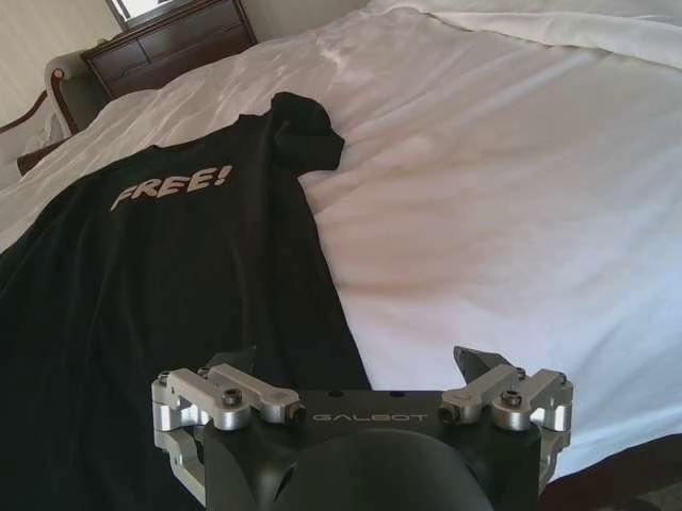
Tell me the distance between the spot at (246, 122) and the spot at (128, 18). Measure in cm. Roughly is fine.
Straight line: 312cm.

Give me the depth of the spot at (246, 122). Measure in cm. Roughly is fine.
Looks like 69cm.

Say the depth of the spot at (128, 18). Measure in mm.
3022mm, roughly.

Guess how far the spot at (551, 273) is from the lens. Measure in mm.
It's roughly 279mm from the lens.

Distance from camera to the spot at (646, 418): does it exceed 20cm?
Yes.

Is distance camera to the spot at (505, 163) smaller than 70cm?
Yes.

